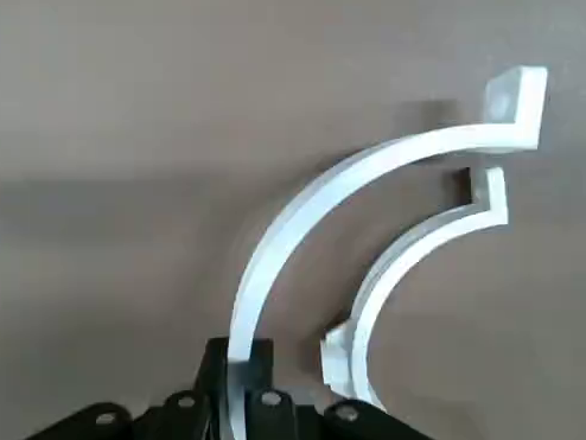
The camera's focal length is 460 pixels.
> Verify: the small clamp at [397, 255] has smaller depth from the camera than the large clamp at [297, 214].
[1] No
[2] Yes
1
